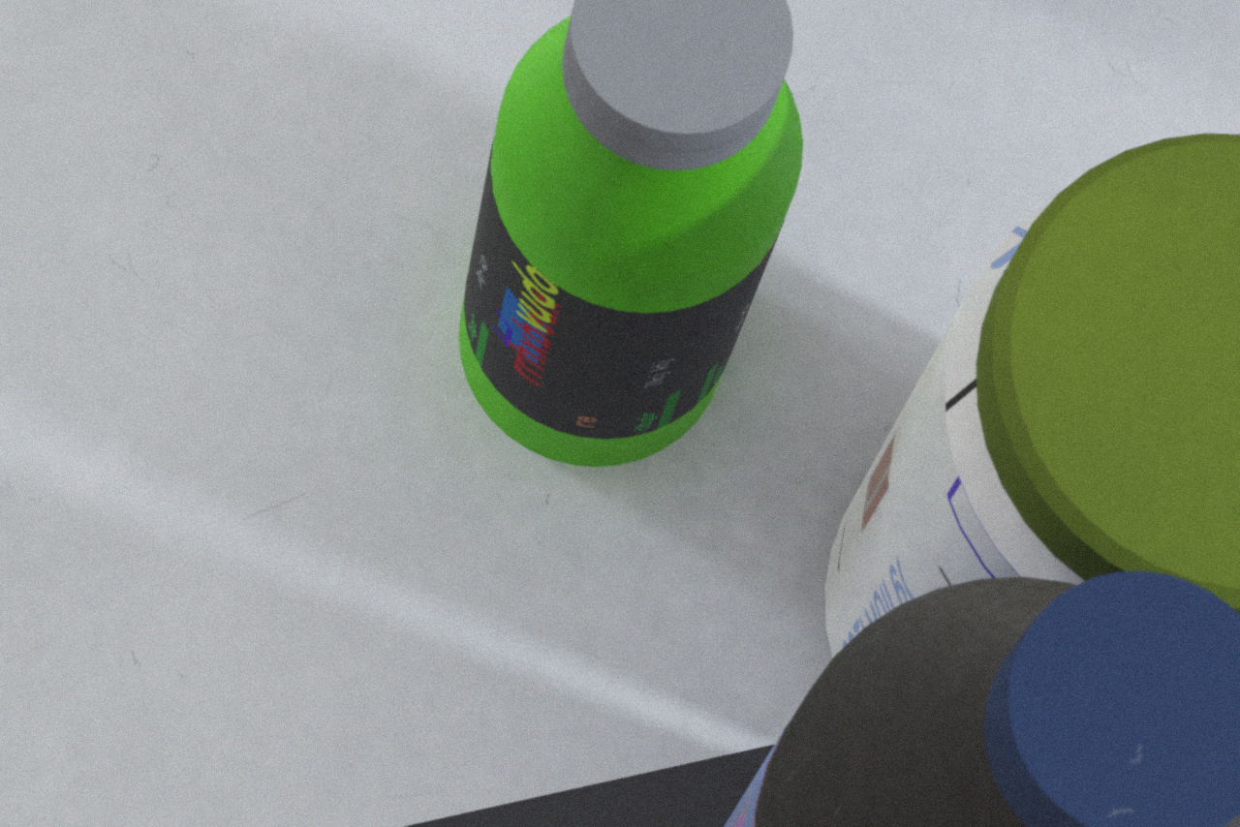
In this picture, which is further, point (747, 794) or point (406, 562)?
point (406, 562)

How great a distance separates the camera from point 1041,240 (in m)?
0.49

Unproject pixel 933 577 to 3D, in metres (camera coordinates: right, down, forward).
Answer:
(0.044, 0.023, 0.528)

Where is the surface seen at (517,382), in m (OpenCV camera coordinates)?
(-0.016, -0.005, 0.587)

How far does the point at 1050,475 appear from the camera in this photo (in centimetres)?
48.1

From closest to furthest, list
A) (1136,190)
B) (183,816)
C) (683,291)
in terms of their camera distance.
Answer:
1. (1136,190)
2. (683,291)
3. (183,816)

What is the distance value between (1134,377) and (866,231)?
148 mm

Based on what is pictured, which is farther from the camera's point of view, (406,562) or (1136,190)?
(406,562)

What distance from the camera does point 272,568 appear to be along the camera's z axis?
60.0 cm

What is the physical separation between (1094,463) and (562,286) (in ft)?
0.31

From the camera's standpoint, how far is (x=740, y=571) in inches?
23.95

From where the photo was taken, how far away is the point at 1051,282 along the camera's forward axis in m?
0.49

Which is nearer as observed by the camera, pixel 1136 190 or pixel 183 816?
pixel 1136 190

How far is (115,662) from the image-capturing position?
59.3 centimetres

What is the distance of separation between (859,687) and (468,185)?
19.6cm

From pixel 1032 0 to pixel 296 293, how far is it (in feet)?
0.45

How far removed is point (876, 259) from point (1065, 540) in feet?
0.49

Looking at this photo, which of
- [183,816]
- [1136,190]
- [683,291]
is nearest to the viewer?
[1136,190]

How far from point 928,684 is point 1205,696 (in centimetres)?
4.4

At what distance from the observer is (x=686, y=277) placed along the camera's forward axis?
530 mm

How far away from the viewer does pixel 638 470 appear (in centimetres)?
61.2

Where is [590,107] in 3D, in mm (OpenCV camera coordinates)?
(-4, -41, 503)

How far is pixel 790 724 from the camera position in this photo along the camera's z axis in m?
0.46
